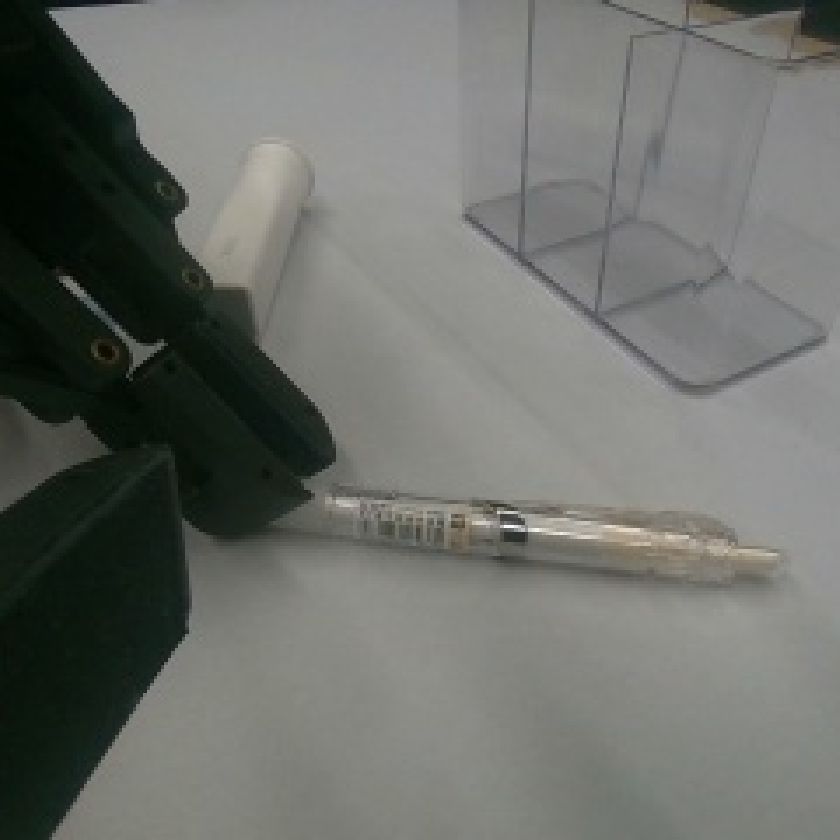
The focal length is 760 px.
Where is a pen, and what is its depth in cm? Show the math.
Position in the image: (554, 533)
Opposite edges: (526, 560), (533, 504)
Size in the image = sqrt((533 - 526)**2 + (560 - 504)**2) = 56 px
True size ~ 1.2 cm
Distance = focal length * true size / size in the image = 760 * 1.2 / 56 = 16.3 cm
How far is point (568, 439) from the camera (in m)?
0.193
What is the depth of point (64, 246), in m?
0.155
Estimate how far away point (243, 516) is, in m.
0.155
